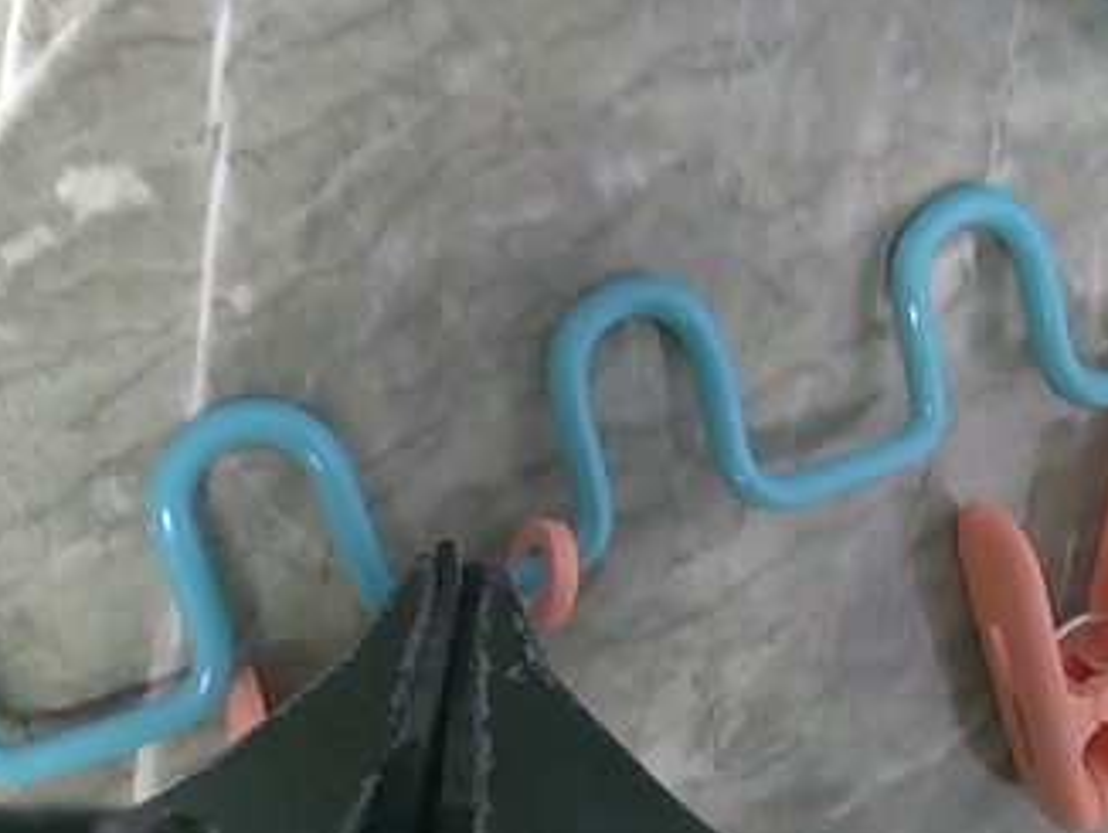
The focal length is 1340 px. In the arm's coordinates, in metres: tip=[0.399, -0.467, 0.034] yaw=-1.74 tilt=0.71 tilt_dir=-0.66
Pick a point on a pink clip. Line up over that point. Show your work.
Pink clip: at (1079, 685)
Spot straight below the gripper: (425, 542)
Offset right in the picture ≈ 0.095 m
Offset up in the picture ≈ -0.030 m
Picture right, in the arm's axes = (cos(yaw), sin(yaw)) = (cos(-1.74), sin(-1.74)) = (-0.168, -0.986)
Picture up, in the arm's axes = (-sin(yaw), cos(yaw)) = (0.986, -0.168)
Move = offset right * picture right + offset up * picture up = 0.095 * (-0.168, -0.986) + (-0.030) * (0.986, -0.168) = (-0.046, -0.089) m
Target = tip + move = (0.399, -0.467) + (-0.046, -0.089) = (0.353, -0.556) m
Length of the move = sqrt((-0.046)^2 + (-0.089)^2) = 0.100 m
Lined up before moving (within 0.02 m)? 0.100 >= 0.02, so no
